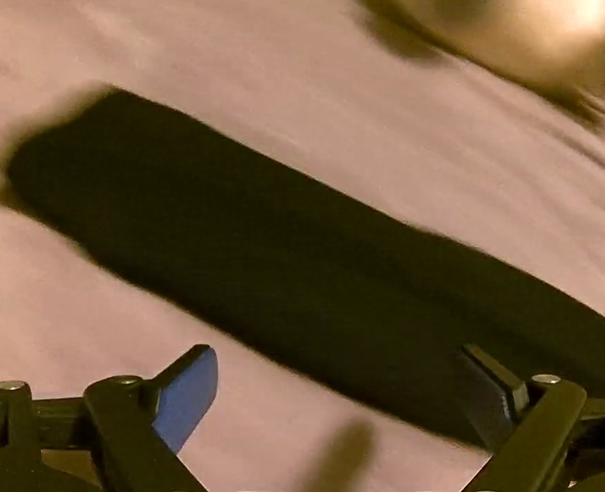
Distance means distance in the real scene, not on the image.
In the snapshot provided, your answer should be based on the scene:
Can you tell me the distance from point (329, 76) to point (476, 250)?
0.578 feet

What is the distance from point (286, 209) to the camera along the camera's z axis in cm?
25.0

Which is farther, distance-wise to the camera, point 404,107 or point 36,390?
point 404,107

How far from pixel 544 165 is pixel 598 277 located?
0.367 feet

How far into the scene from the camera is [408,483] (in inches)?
6.85

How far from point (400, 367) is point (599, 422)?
12.4cm

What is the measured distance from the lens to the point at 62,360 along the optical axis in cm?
17.1

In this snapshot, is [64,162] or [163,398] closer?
[163,398]

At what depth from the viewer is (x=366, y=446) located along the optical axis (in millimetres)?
180

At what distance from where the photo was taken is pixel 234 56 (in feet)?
1.138

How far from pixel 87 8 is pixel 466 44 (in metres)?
0.349

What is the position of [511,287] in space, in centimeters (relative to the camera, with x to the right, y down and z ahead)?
(10.7, 2.2, 25.3)

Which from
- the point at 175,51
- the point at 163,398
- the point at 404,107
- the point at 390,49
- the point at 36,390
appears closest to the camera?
the point at 163,398

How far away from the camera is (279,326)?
203 millimetres

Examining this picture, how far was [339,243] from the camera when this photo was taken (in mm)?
238

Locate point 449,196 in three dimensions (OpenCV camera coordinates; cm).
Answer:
(9.0, -3.0, 31.1)

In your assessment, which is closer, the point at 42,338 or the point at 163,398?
the point at 163,398

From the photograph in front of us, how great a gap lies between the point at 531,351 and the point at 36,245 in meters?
0.226

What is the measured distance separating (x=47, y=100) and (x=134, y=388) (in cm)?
22.9

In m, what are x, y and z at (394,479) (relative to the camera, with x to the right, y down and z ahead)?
(0.032, 0.085, 0.174)

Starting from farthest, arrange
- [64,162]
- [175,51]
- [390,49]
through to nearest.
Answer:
[390,49] → [175,51] → [64,162]

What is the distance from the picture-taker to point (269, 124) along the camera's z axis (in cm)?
30.4

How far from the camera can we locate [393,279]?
0.762ft
